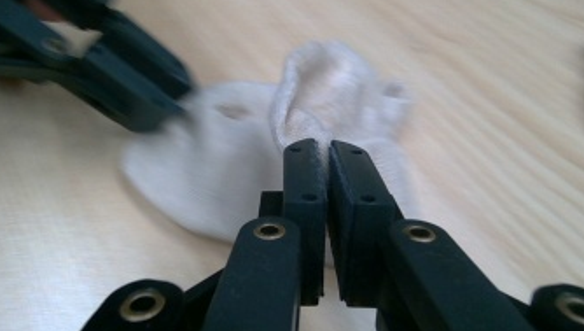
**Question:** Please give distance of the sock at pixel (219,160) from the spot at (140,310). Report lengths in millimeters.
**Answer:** ~82 millimeters.

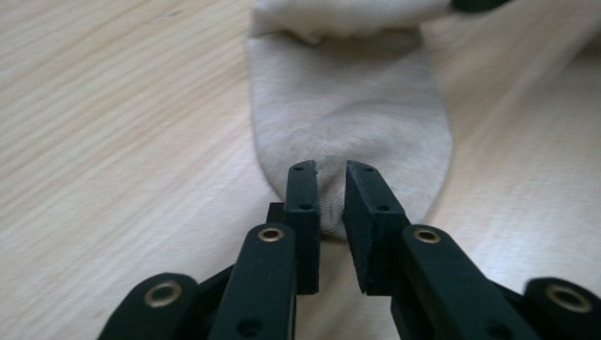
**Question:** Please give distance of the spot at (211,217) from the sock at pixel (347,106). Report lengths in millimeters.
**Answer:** ~69 millimeters.

